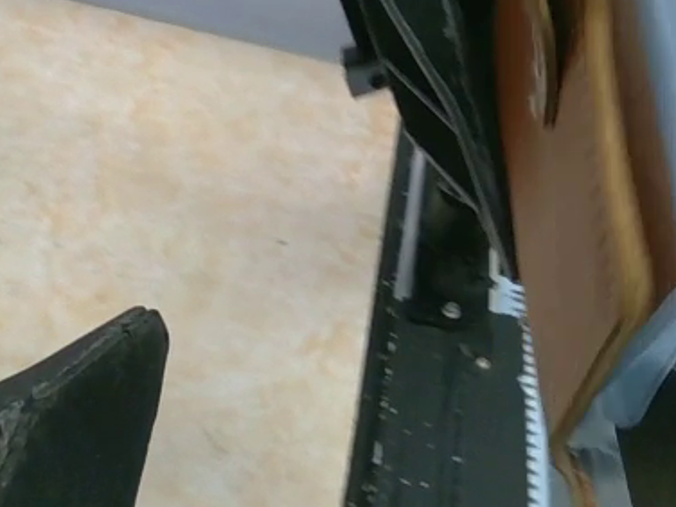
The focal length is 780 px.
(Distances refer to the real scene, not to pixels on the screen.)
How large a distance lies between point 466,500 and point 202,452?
0.186m

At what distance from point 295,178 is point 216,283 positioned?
0.147 meters

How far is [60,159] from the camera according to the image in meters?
0.698

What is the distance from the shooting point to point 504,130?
0.170 meters

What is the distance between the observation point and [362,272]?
674mm

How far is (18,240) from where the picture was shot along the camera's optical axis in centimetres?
63.2

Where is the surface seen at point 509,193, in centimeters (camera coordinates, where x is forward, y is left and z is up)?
(17.3, -3.9, 1.4)

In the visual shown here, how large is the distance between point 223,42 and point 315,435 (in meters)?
0.483

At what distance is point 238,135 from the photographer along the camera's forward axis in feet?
2.495

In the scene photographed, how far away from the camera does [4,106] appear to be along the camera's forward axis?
2.395ft

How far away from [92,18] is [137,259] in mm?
345

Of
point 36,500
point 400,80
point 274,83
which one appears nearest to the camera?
point 36,500

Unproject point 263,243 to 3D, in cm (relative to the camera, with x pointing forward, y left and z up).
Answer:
(67.5, 6.3, 0.9)

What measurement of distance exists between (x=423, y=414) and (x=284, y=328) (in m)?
0.128

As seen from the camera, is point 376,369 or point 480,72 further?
point 376,369

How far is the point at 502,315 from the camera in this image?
0.657 m

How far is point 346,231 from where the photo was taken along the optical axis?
70.2 cm

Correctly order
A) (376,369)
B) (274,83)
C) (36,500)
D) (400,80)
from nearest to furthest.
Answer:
(36,500) → (400,80) → (376,369) → (274,83)

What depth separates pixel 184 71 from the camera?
0.815 m

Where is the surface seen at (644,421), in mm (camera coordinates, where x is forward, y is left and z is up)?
(122, -49, -27)

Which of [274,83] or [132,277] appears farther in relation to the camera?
[274,83]

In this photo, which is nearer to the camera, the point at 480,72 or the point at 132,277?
the point at 480,72

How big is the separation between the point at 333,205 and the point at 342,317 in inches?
5.00
